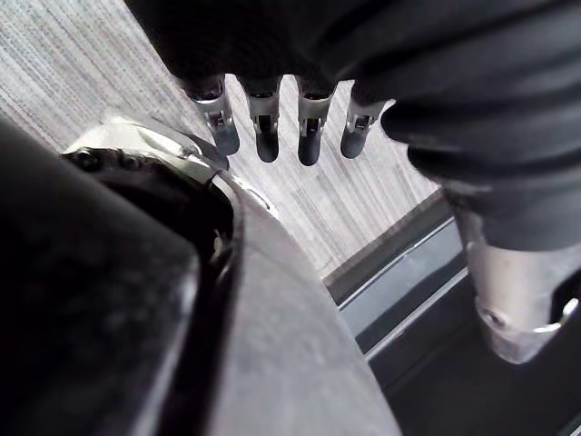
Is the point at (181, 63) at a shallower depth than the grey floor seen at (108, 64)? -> yes
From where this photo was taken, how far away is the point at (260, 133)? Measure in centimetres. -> 15.3cm
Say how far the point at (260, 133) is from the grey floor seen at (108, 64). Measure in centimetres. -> 49.4cm
